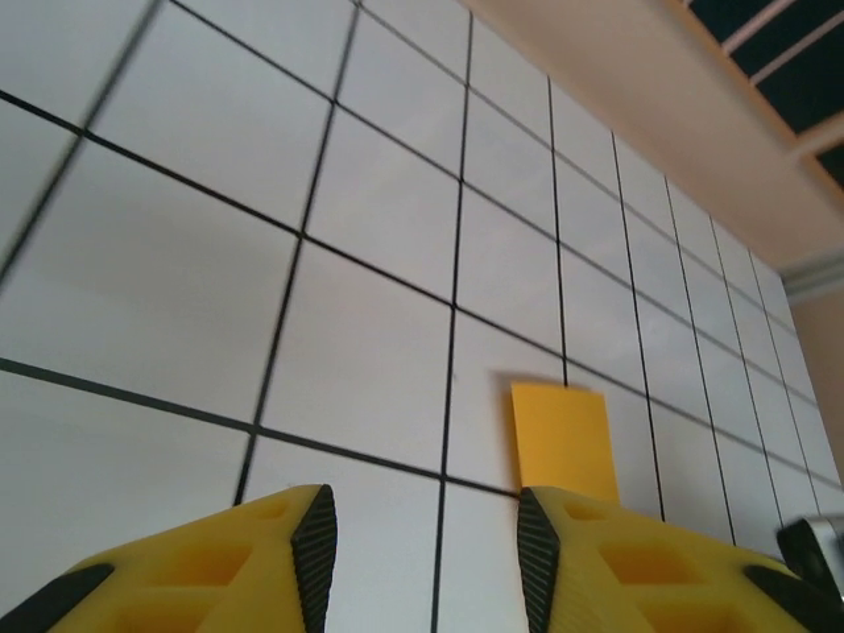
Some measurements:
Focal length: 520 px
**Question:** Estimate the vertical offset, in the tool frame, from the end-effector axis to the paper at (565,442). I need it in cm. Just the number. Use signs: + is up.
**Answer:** -13.9

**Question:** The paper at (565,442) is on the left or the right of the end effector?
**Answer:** right

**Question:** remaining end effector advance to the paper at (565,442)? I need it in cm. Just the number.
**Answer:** 18.6

